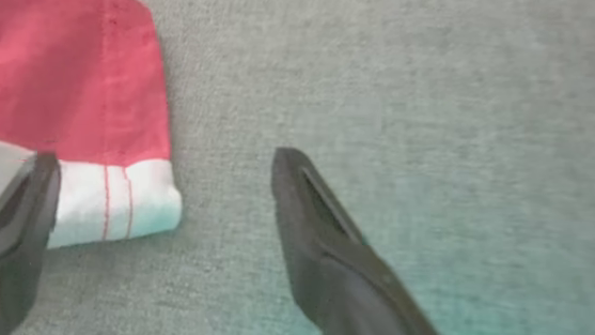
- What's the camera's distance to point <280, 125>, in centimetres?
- The camera is 14.3 centimetres from point <280, 125>.
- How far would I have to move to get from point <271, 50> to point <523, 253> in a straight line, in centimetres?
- Roughly 8.2 centimetres.
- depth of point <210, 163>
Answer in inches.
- About 5.4 inches from the camera.
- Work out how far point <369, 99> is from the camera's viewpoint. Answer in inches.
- Maybe 5.8 inches.
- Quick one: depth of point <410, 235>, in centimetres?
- It's roughly 12.6 centimetres from the lens.
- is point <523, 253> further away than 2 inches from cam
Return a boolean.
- true
